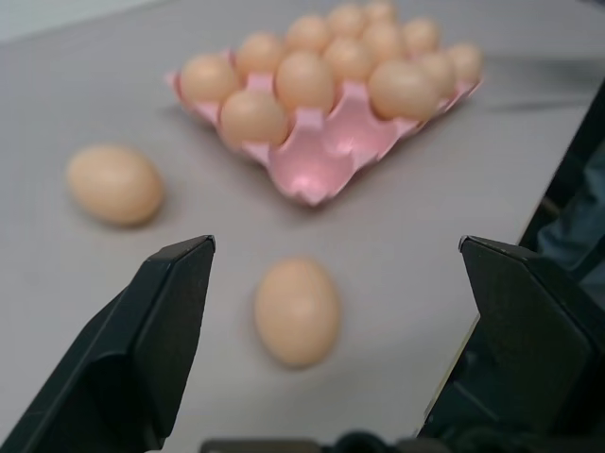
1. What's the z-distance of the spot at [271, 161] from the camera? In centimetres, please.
21.1 centimetres, roughly.
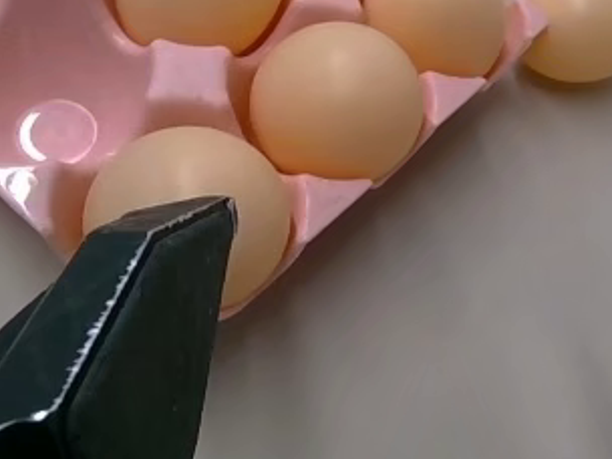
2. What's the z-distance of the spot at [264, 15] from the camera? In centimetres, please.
20.0 centimetres, roughly.
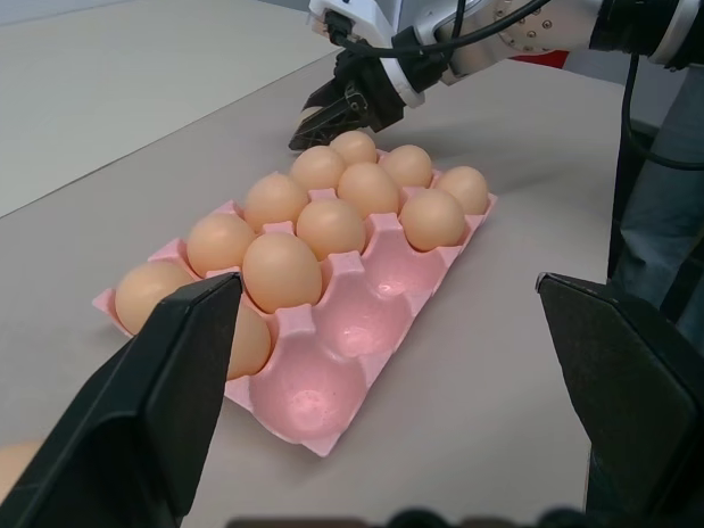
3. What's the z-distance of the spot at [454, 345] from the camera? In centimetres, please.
25.2 centimetres, roughly.
